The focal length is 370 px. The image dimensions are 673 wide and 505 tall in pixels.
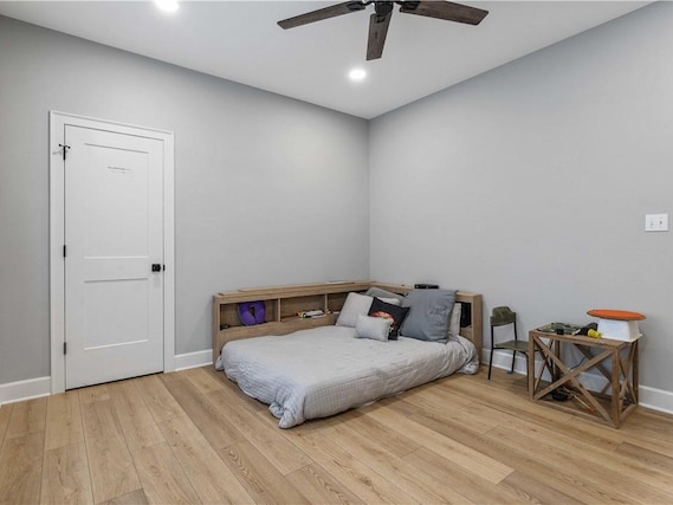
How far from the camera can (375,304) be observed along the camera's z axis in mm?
3848

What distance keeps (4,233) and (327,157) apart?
10.4ft

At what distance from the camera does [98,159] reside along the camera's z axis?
118 inches

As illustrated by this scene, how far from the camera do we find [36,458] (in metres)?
1.97

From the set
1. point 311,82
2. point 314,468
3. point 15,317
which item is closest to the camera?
point 314,468

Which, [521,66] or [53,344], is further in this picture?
[521,66]

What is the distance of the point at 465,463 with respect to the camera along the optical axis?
1995 mm

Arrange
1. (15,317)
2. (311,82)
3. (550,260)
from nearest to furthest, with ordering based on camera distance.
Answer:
(15,317), (550,260), (311,82)

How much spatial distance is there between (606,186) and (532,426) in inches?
73.2

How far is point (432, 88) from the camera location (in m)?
3.95

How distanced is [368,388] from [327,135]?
3065mm

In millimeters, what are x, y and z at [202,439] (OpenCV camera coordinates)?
(-807, 1125, 2192)

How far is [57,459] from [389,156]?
416 centimetres

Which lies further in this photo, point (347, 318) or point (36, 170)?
point (347, 318)

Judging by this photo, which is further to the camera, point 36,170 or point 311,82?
point 311,82

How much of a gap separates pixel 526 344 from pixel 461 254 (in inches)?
41.4

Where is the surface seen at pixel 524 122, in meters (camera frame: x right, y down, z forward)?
(1.68, -1.17, 3.36)

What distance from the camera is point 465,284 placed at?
3830 mm

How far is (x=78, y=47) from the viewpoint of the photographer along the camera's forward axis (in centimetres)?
291

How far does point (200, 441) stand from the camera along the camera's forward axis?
2.16 meters

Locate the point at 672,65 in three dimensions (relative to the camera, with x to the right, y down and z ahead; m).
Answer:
(2.28, -1.27, 2.59)

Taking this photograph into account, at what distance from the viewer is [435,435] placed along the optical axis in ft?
7.49

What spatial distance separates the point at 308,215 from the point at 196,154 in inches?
55.9
